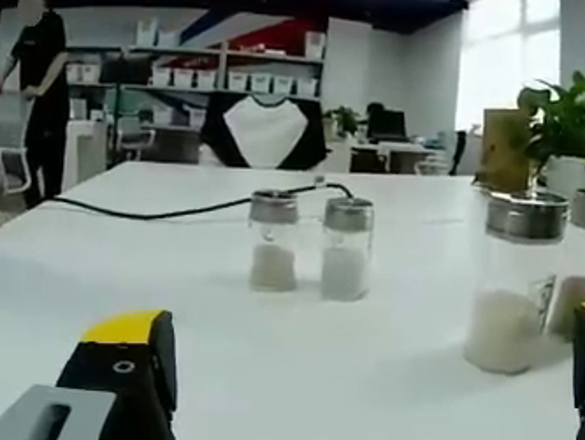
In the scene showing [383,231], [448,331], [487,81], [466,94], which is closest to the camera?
[448,331]

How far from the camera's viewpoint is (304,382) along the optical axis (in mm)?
224

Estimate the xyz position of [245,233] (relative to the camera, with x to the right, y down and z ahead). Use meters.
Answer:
(-0.068, 0.020, 0.525)

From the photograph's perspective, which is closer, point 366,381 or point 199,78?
point 366,381

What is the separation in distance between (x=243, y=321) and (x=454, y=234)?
0.394 meters

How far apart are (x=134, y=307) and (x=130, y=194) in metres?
0.448

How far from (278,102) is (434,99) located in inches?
154.15

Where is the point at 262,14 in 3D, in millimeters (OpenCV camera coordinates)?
(-549, -2888, 4772)

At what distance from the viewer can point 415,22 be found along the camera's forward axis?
191.15 inches

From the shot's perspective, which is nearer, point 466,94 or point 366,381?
point 366,381

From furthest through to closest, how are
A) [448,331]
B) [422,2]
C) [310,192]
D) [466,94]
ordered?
1. [422,2]
2. [466,94]
3. [310,192]
4. [448,331]

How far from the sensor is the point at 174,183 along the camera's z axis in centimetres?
83.2

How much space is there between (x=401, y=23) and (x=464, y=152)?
4.035 meters

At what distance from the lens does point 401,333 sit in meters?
0.279

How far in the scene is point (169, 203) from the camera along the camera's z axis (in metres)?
0.651

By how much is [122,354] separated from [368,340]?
0.702 ft

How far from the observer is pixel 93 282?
12.76 inches

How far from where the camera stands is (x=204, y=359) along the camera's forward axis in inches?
9.45

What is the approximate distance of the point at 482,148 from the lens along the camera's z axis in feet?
3.353

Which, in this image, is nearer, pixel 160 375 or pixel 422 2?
pixel 160 375

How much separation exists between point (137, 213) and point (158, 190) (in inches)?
8.49

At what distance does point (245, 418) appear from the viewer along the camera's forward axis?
0.188m

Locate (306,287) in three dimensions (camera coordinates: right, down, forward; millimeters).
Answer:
(12, 67, 366)
